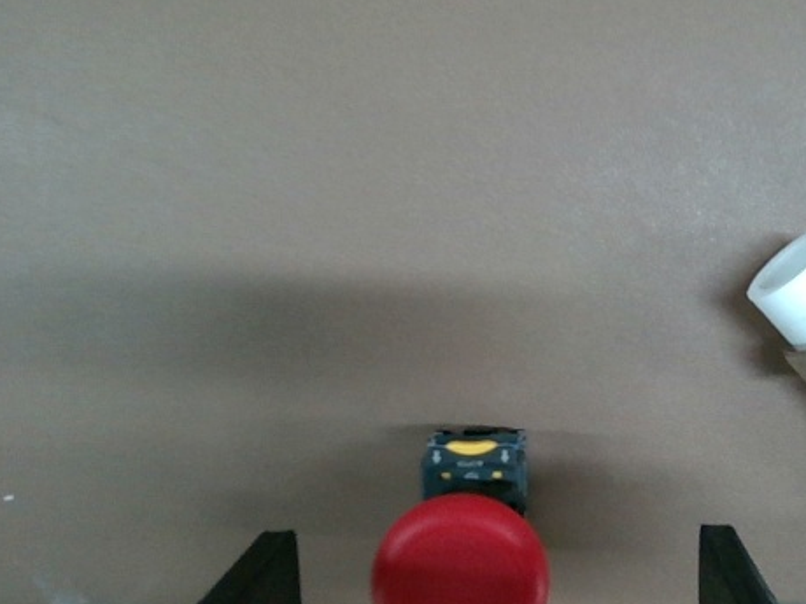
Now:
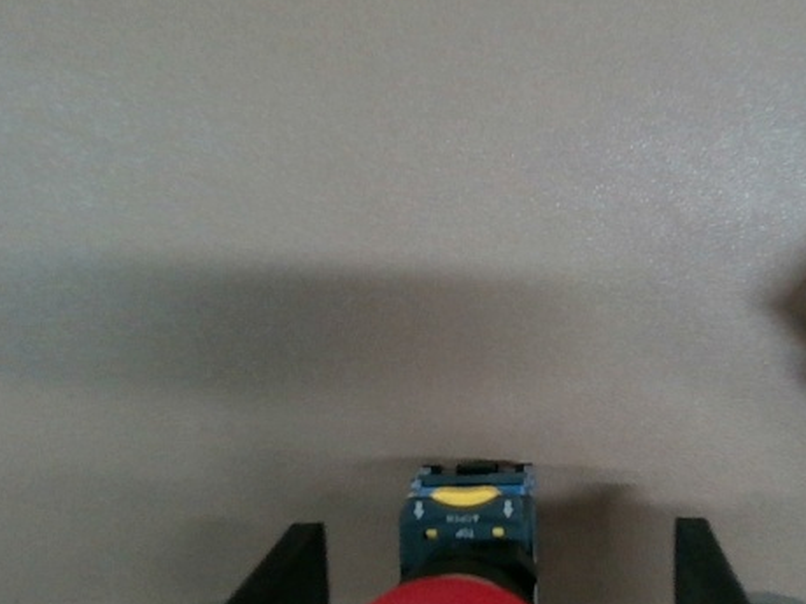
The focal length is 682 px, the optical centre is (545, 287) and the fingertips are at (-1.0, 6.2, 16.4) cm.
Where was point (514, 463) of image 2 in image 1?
[509, 428]
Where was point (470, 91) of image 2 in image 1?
[474, 127]
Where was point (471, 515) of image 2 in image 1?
[477, 461]
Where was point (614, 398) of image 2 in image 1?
[591, 377]
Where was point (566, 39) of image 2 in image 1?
[552, 85]
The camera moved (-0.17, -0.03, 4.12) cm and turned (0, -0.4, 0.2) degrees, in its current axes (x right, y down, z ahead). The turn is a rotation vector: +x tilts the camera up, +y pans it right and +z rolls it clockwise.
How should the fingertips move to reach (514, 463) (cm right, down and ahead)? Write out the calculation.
In image 1: (509, 428)
Lens distortion: small
With the camera's turn undone = (509, 428) rotated by (0, 0.4, -0.2) degrees = (514, 428)
Parallax in y = 428 - 463 = -35 px
Pixels from centre = 428 - 287 = 141 px
Depth = (focal length × move down - pixels from centre × move ahead) / parallax = (682 × (-0.03) - 141 × 4.12) / (-35) = (-20.46 - 580.92) / (-35) = -601.38 / (-35) = 17.2 cm
Right of the camera = (x - centre x) × depth / focal length = (514 - 545) × 17.2 / 682 = -0.8 cm
Down from the camera = (y - centre y) × depth / focal length = (463 - 287) × 17.2 / 682 = 4.4 cm
From the fingertips = (right, down, depth) - fingertips = (-0.8, 4.4, 17.2) - (-1.0, 6.2, 16.4) = (0.2, -1.8, 0.8) cm
Would closing now pinch that exact spot? maybe
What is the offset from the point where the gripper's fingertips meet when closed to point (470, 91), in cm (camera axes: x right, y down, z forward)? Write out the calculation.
In image 1: (474, 127)
Lens distortion: small
With the camera's turn undone = (474, 127) rotated by (0, 0.4, -0.2) degrees = (478, 127)
Parallax in y = 127 - 91 = 36 px
Pixels from centre = 127 - 287 = -160 px
Depth = (focal length × move down - pixels from centre × move ahead) / parallax = (682 × (-0.03) - (-160) × 4.12) / 36 = (-20.46 - (-659.2)) / 36 = 638.74 / 36 = 17.7 cm
Right of the camera = (x - centre x) × depth / focal length = (470 - 545) × 17.7 / 682 = -1.9 cm
Down from the camera = (y - centre y) × depth / focal length = (91 - 287) × 17.7 / 682 = -5.1 cm
From the fingertips = (right, down, depth) - fingertips = (-1.9, -5.1, 17.7) - (-1.0, 6.2, 16.4) = (-0.9, -11.3, 1.3) cm
Would closing now pinch that exact spot? no
